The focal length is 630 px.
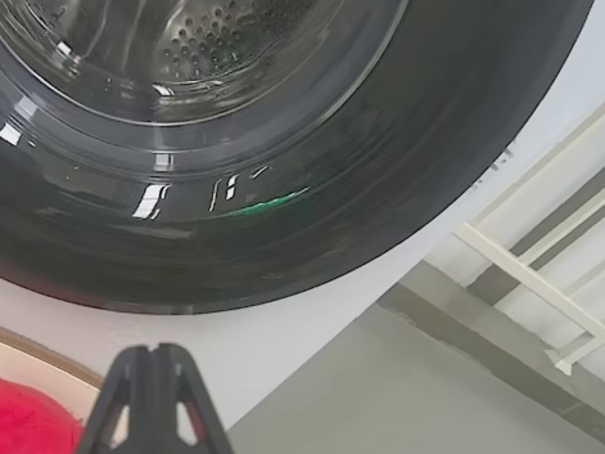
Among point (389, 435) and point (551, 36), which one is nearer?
point (551, 36)

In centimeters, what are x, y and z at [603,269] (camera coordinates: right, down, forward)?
(74.8, 11.5, 179.1)

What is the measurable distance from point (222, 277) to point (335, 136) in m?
0.122

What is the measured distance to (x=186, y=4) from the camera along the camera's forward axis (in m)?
0.421

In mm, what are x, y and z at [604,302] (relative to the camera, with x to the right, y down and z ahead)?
(791, 211, 1881)

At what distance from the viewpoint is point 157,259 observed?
43.1 cm

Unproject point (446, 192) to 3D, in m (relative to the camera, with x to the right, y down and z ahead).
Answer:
(0.090, -0.021, 0.439)

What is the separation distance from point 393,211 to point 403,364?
3.277 feet

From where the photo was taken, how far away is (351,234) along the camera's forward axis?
44.6 centimetres

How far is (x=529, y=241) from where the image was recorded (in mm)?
1747

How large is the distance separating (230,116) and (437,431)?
968 mm

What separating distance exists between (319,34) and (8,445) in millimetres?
351

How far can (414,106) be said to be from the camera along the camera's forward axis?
41.1 cm

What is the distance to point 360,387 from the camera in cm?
116.2

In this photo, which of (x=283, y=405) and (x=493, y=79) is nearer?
(x=493, y=79)

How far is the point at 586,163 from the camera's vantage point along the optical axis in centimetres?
164.1

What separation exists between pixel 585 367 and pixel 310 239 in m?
1.785

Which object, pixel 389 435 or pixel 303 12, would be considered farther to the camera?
pixel 389 435

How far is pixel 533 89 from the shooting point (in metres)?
0.407

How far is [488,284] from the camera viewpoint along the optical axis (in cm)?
187.3

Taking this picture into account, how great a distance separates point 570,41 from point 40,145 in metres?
0.328
